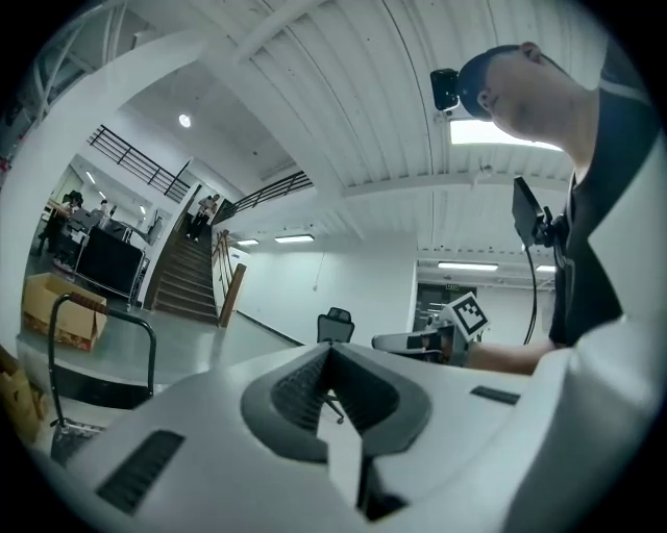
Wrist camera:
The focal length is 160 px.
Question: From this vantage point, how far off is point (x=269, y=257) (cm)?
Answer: 474.0 cm.

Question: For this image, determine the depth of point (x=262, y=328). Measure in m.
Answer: 3.663 m.

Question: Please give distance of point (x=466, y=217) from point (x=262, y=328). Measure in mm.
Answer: 4846 mm.

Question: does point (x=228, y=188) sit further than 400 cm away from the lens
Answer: Yes.

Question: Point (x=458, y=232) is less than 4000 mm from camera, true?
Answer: Yes.

